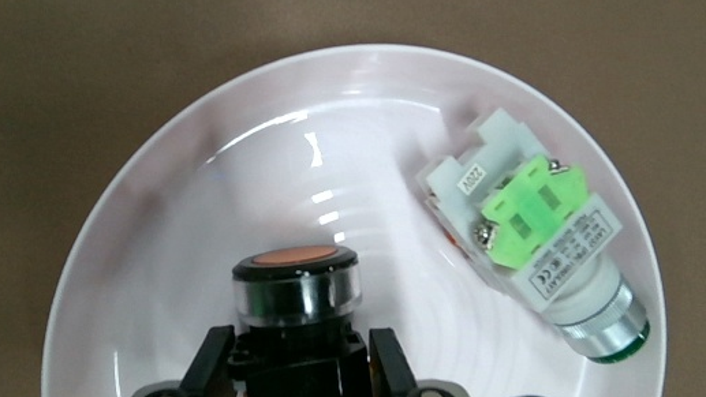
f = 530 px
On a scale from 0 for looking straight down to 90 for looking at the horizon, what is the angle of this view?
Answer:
14°
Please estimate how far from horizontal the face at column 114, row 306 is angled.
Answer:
31°
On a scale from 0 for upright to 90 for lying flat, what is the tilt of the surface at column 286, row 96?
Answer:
56°
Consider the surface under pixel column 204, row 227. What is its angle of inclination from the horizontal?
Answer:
5°
